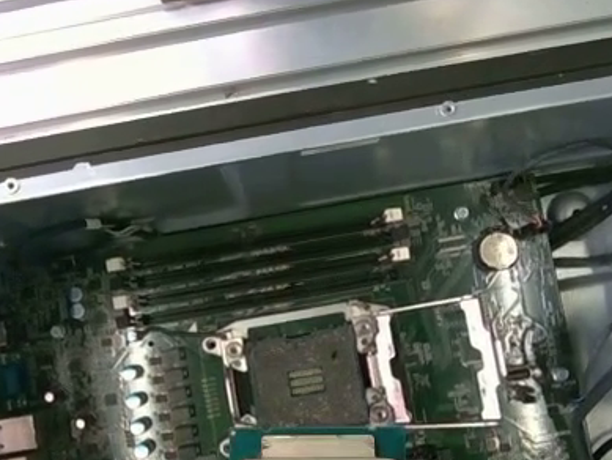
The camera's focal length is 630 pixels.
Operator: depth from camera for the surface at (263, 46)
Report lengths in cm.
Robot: roughly 38.0 cm
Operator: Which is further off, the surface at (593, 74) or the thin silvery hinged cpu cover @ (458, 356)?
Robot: the thin silvery hinged cpu cover @ (458, 356)
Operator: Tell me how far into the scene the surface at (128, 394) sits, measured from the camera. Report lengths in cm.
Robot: roughly 32.6 cm
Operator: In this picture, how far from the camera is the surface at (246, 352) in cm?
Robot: roughly 32.9 cm
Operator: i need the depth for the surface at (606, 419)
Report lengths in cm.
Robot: roughly 34.3 cm
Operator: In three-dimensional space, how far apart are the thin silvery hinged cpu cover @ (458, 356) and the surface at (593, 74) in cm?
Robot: roughly 17.7 cm
